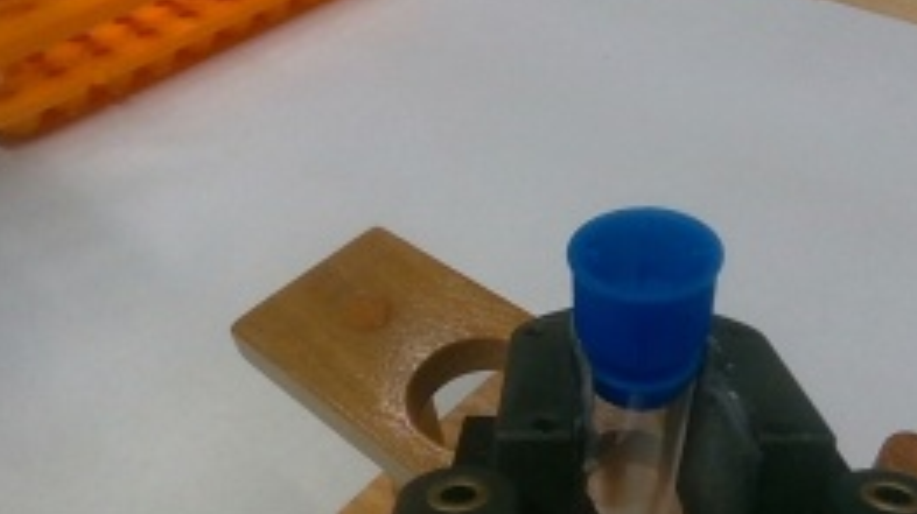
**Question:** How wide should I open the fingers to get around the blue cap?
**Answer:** 0.012 m

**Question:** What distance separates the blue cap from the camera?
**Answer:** 0.070 m

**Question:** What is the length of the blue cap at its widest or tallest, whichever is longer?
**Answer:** 0.019 m

